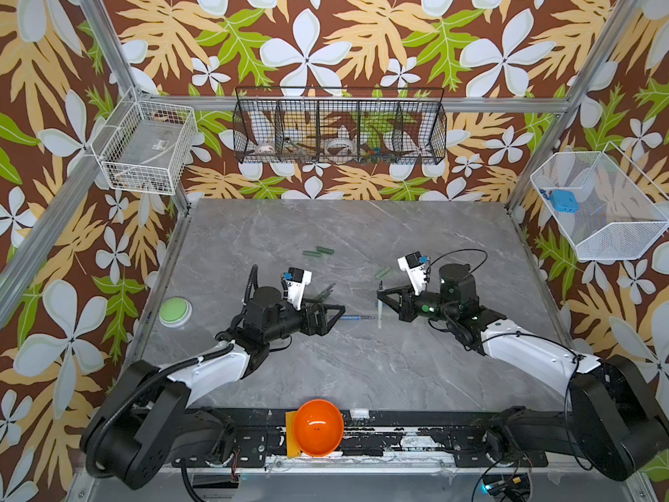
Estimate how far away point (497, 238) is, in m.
1.15
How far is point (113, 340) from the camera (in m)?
0.87
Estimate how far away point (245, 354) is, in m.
0.62
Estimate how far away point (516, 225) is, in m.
1.24
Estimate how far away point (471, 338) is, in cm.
64.1
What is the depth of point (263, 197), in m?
1.25
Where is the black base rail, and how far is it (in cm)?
(449, 437), 76.7 cm
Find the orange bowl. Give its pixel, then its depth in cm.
(319, 427), 77.8 cm
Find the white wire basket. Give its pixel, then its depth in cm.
(145, 146), 87.1 cm
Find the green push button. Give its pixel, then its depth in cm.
(174, 312), 95.7 cm
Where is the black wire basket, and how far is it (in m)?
(280, 127), 0.985 m
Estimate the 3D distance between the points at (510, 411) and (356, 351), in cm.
36.6
